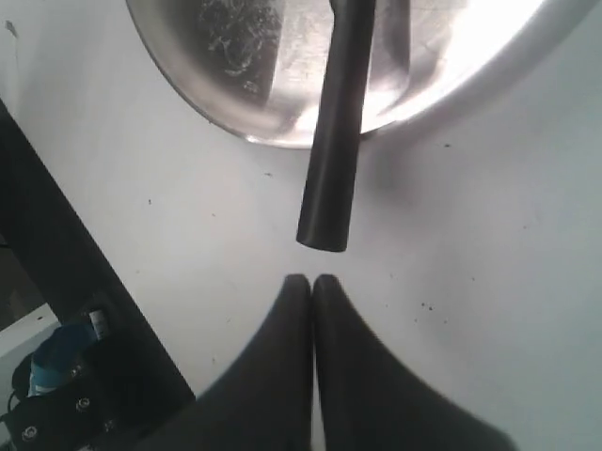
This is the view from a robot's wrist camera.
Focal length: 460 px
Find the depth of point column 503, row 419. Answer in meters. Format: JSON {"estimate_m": 0.208}
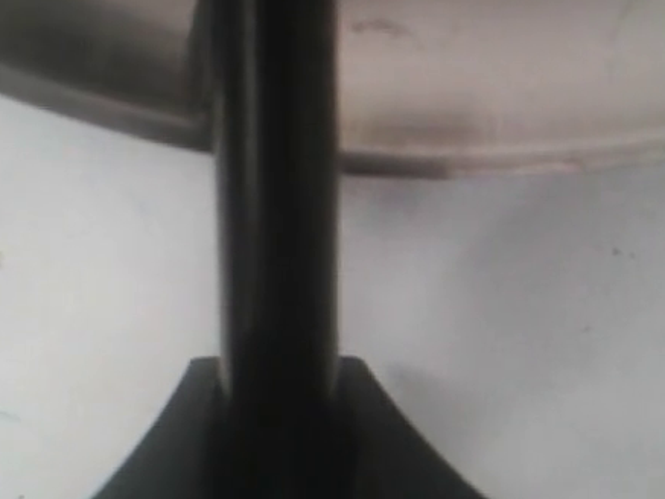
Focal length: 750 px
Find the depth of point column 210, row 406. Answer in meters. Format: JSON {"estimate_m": 0.099}
